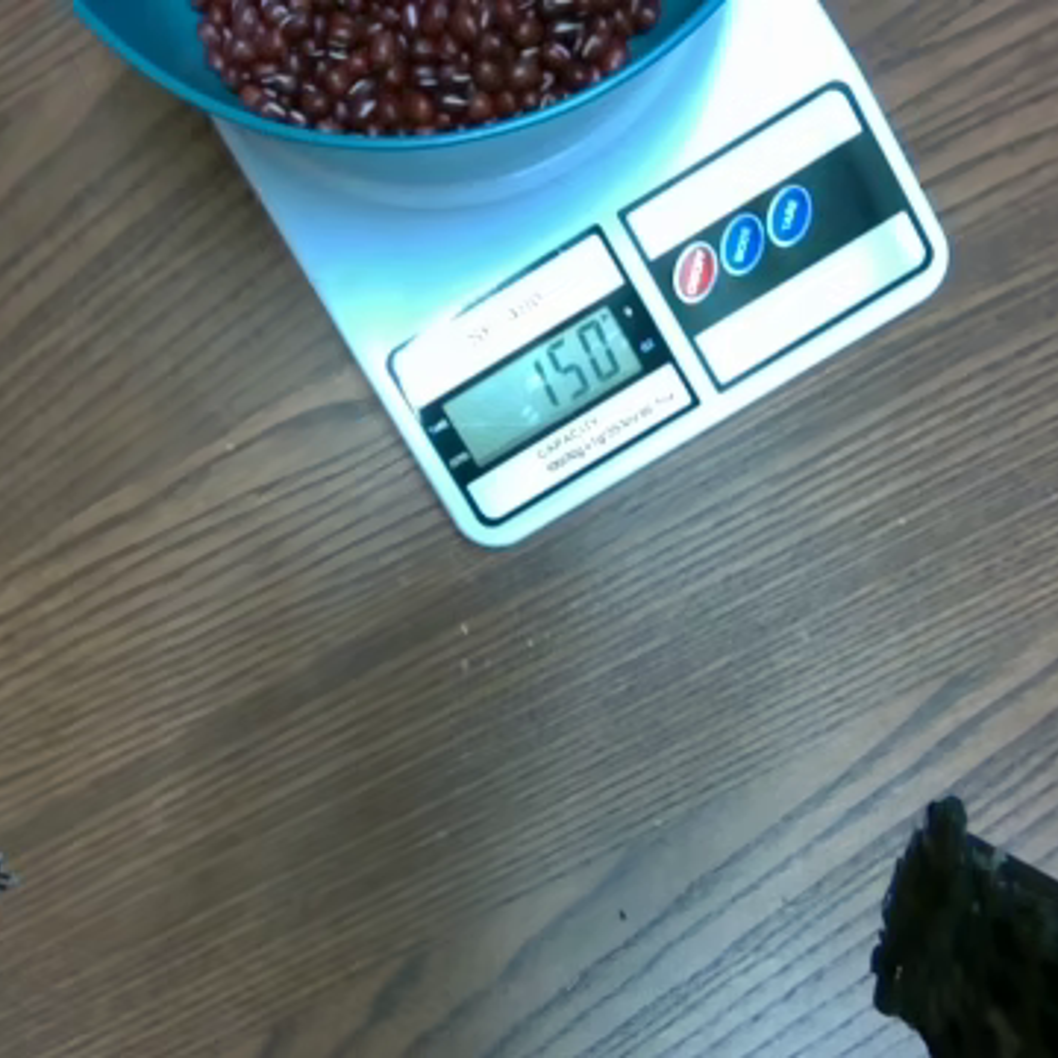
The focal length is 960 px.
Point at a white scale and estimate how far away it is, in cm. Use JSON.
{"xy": [583, 295], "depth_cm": 25.6}
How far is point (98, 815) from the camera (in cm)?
29.0
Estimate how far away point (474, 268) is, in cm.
25.5
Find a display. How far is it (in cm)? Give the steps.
Pixel: (556, 380)
Opposite edges: (462, 436), (628, 336)
Apparent size = √((628 - 462)² + (436 - 336)²) = 194 px
Physical size ≈ 5.2 cm
Distance from the camera = focal length · physical size / apparent size = 960 · 5.2 / 194 = 25.7 cm
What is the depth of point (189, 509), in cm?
28.5
